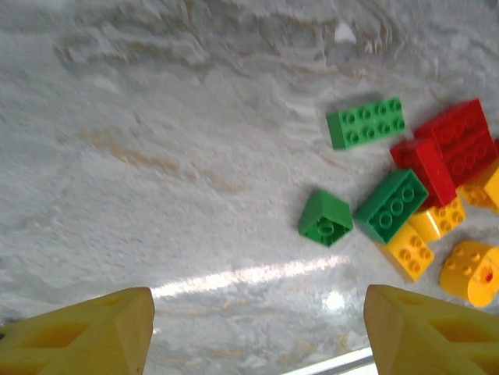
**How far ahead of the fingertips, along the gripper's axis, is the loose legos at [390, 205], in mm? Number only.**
166

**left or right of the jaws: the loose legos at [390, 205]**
right

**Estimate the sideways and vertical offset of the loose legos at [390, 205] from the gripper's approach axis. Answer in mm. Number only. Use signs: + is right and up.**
(116, -56)

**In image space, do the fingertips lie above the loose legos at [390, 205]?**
no

